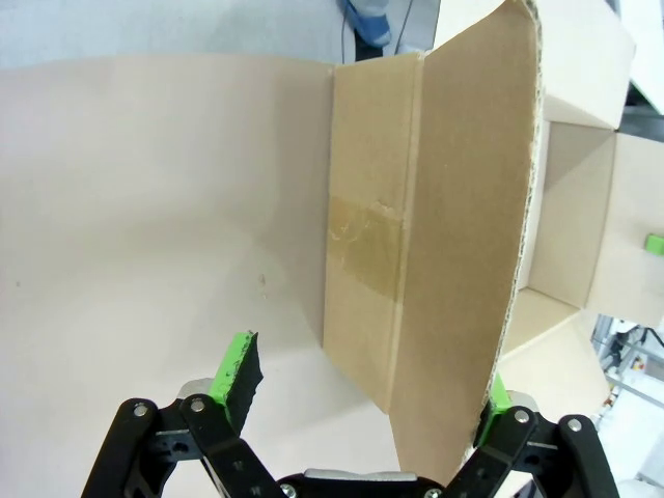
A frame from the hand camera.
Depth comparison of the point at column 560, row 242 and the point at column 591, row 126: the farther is the point at column 560, row 242.
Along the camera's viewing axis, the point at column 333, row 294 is 31.4cm out.
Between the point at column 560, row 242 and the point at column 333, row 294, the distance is 34.1cm.
